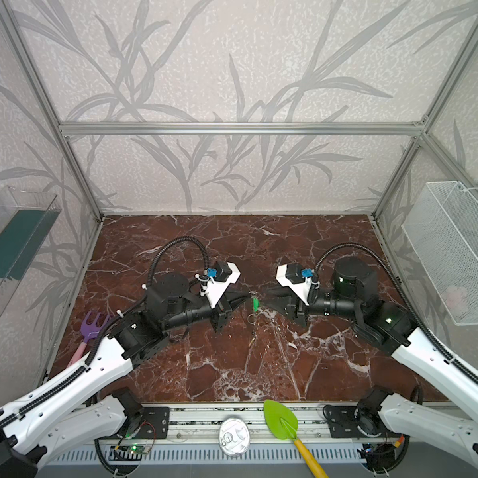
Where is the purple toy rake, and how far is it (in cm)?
(88, 332), 90.0 cm
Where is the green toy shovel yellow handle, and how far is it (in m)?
(280, 419), 0.744 m
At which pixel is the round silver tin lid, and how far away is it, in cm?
(234, 434), 69.3 cm
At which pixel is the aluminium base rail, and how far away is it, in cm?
(163, 427), 74.4 cm
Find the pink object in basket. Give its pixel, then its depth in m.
(456, 295), 0.751 m
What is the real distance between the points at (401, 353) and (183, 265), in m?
0.745
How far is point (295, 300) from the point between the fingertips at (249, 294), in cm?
10.8
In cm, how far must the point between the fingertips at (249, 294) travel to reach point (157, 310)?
22.5
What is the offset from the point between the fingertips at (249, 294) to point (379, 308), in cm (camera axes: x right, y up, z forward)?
22.6, -0.3, -11.9
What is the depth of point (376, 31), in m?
0.778
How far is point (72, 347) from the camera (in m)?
0.884
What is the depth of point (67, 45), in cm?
79.2
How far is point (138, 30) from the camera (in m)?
0.771
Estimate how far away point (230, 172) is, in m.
1.126
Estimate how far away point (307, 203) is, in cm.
125.6
